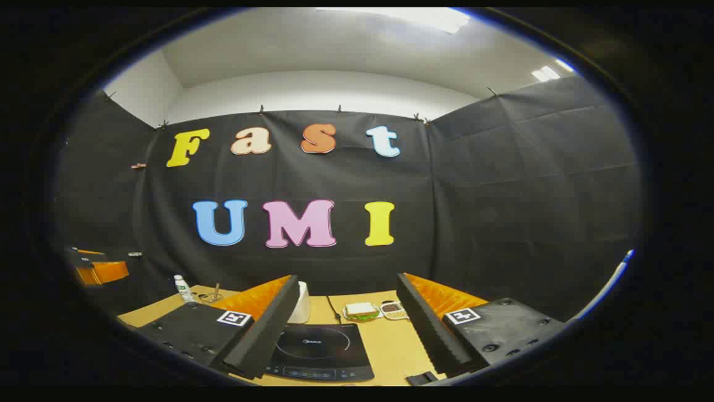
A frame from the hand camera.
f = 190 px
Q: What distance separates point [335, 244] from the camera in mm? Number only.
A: 915
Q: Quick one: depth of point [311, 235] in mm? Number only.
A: 886
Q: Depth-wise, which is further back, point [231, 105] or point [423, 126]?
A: point [423, 126]
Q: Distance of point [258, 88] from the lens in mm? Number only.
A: 869
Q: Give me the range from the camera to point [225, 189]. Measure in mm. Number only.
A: 788
